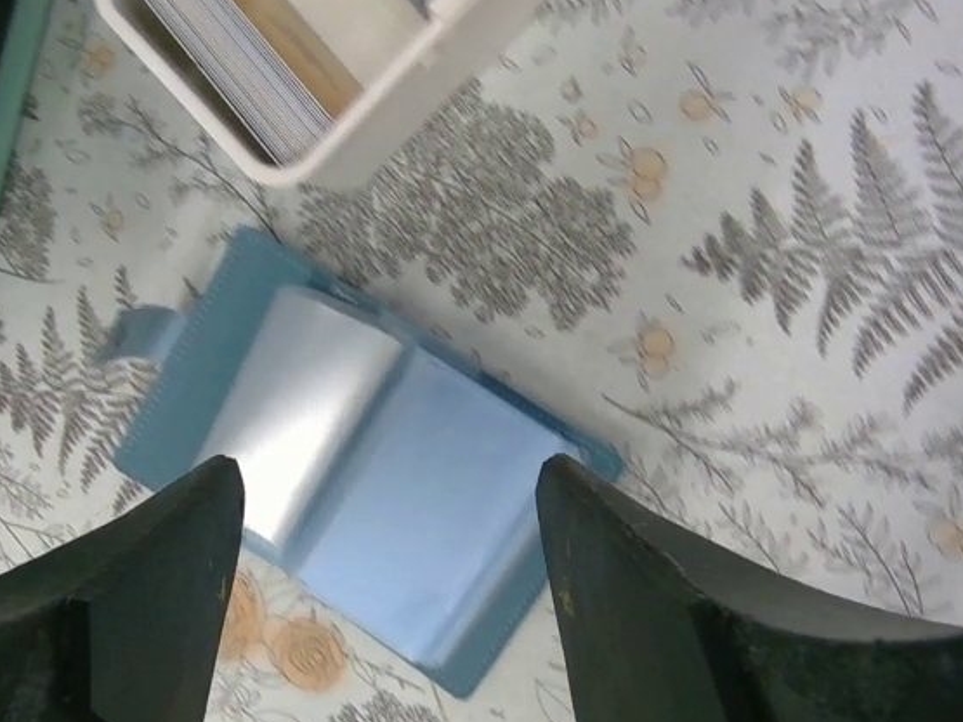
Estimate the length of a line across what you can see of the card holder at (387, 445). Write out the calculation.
Actual span ≈ 10.1 cm
Opposite edges: (263, 556), (416, 326)
Span in the image = √((416 − 263)² + (556 − 326)²) = 276 px
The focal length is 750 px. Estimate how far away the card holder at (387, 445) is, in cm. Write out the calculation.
Distance = focal length × actual span / span in the image = 750 × 10.1 / 276 = 27.4 cm
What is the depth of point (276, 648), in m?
0.288
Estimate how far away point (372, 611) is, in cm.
26.4
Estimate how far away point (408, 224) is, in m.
0.272
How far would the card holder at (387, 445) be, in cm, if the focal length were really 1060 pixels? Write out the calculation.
Distance = focal length × actual span / span in the image = 1060 × 10.1 / 276 = 38.8 cm
